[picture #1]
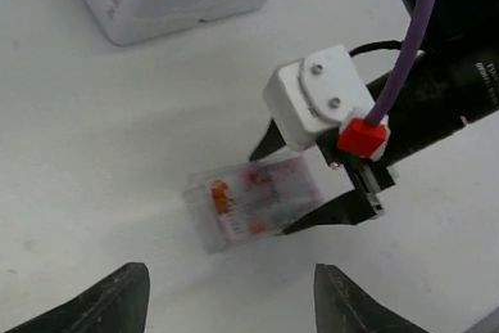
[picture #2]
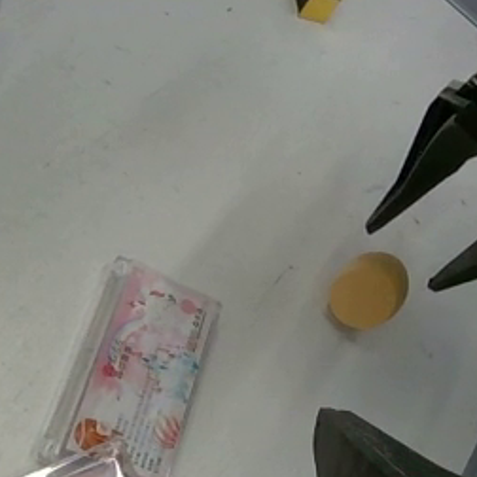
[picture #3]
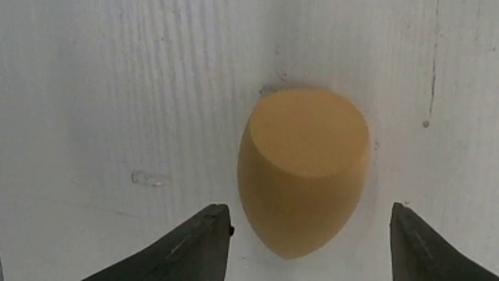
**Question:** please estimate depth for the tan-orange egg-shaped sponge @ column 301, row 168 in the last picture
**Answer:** 15.0 cm

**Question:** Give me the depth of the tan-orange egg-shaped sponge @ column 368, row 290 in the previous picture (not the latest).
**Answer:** 42.3 cm

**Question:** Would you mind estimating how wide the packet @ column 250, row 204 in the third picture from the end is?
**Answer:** 6.4 cm

